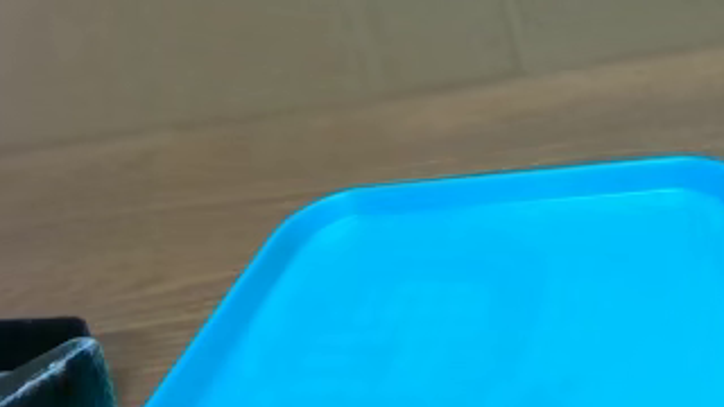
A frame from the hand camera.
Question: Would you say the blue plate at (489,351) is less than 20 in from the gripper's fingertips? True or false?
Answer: True

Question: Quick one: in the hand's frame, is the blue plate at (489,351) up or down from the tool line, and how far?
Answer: Down by 7.1 in

